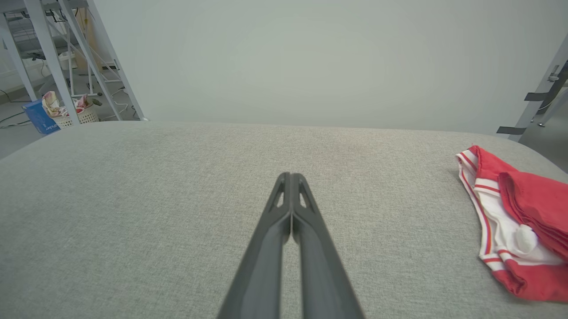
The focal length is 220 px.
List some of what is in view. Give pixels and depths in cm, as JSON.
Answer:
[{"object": "garment", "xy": [514, 221], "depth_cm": 21.9}]

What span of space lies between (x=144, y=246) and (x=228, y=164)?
6.01 inches

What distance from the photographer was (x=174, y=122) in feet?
1.692

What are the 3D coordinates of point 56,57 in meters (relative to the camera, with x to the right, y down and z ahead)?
(-1.048, -0.472, 0.961)

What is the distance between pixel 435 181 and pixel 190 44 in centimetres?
67.2

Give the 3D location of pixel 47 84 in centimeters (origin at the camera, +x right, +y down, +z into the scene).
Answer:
(-248.4, -78.8, 219.3)

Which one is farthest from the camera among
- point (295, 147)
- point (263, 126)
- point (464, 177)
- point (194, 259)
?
point (263, 126)

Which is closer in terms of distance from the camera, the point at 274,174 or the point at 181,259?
the point at 181,259

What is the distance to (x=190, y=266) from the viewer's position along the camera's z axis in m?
0.212

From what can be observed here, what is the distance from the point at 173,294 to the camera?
0.636 ft

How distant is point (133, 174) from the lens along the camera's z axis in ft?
1.091

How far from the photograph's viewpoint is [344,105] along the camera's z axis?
0.597 meters

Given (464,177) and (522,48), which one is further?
(522,48)

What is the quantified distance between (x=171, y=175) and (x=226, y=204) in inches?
4.41

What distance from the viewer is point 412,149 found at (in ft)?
1.181

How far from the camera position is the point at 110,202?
287 mm

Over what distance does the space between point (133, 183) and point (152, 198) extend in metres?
0.055

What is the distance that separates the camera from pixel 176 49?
63.6cm
